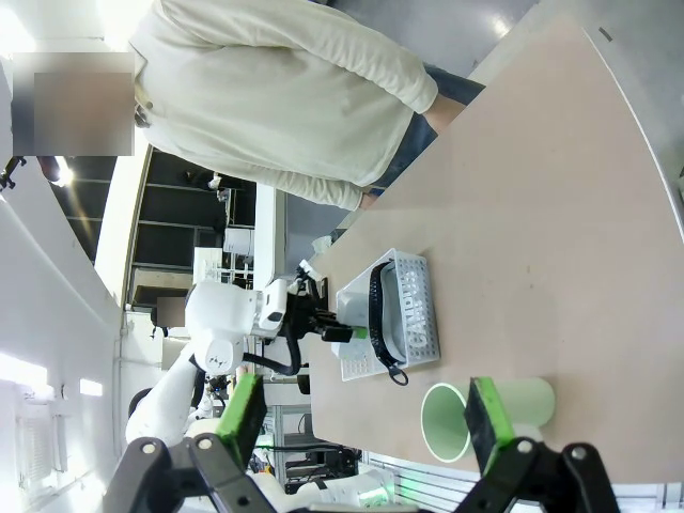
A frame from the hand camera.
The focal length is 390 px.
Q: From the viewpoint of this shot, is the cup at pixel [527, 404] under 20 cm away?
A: nope
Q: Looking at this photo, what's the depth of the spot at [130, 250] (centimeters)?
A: Its depth is about 547.0 cm.
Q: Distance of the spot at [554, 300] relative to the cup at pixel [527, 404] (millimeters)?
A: Best guess: 135 mm.
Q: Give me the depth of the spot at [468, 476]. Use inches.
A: 27.9 in or so.
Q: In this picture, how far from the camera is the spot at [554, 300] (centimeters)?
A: Roughly 43.3 cm.
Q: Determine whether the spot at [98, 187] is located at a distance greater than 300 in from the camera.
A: nope
